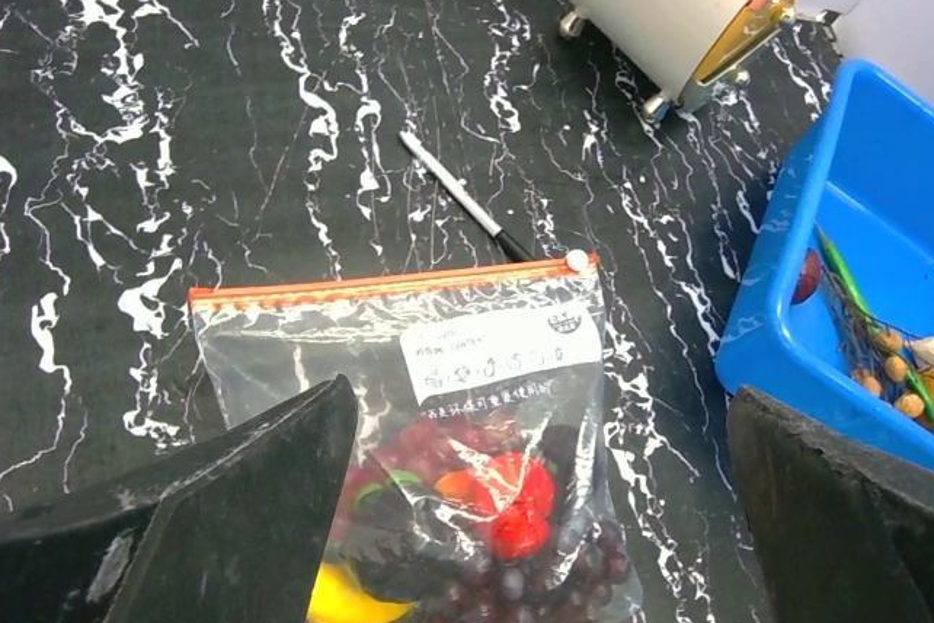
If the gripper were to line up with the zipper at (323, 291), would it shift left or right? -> left
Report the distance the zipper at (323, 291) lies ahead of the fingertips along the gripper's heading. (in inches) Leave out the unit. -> 7.1
